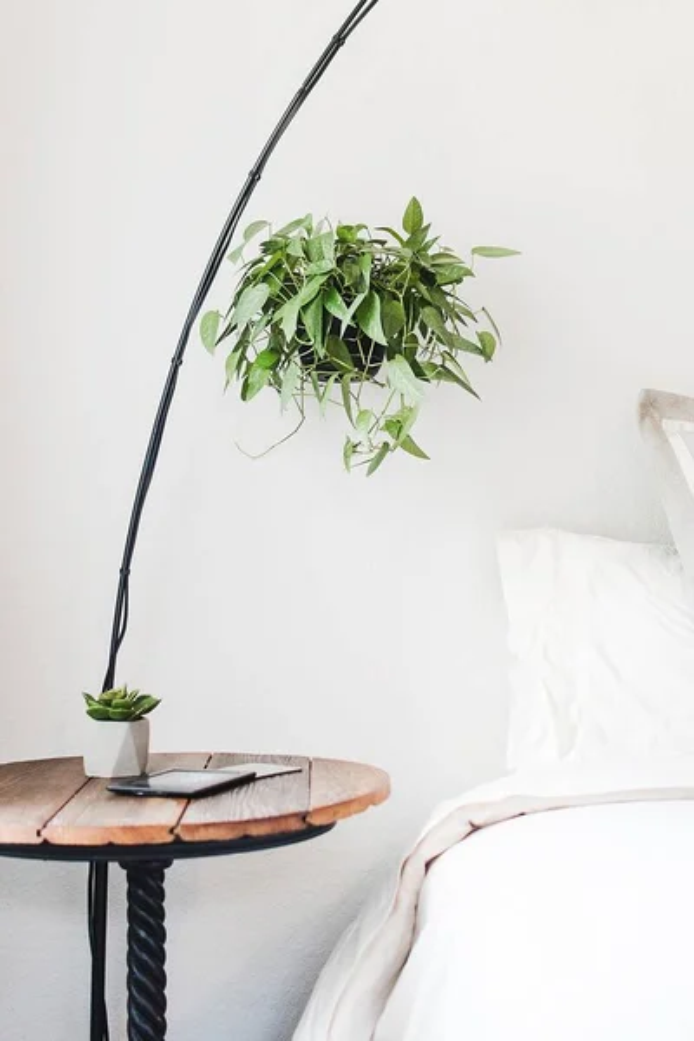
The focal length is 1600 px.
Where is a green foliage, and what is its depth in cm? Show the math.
Pixel: (353, 323)
Edge pixels: (207, 318), (493, 339)
Apparent span = sqrt((493 - 207)^2 + (339 - 318)^2) = 287 px
True span: about 33.2 cm
Depth = focal length * true span / apparent span = 1600 * 33.2 / 287 = 185.1 cm
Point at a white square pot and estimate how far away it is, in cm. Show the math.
Pixel: (117, 748)
Edge pixels: (85, 755), (148, 741)
Apparent span = sqrt((148 - 85)^2 + (755 - 741)^2) = 65 px
True span: about 6.5 cm
Depth = focal length * true span / apparent span = 1600 * 6.5 / 65 = 160.0 cm
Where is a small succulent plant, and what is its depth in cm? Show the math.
Pixel: (120, 705)
Edge pixels: (87, 707), (158, 703)
Apparent span = sqrt((158 - 87)^2 + (707 - 703)^2) = 71 px
True span: about 7.3 cm
Depth = focal length * true span / apparent span = 1600 * 7.3 / 71 = 164.5 cm
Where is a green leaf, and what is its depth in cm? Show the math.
Pixel: (297, 304)
Edge pixels: (281, 328), (320, 274)
Apparent span = sqrt((320 - 281)^2 + (328 - 274)^2) = 67 px
True span: about 7.3 cm
Depth = focal length * true span / apparent span = 1600 * 7.3 / 67 = 174.3 cm
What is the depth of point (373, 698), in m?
1.999
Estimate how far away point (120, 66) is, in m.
1.983
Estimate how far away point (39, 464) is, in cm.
190.9
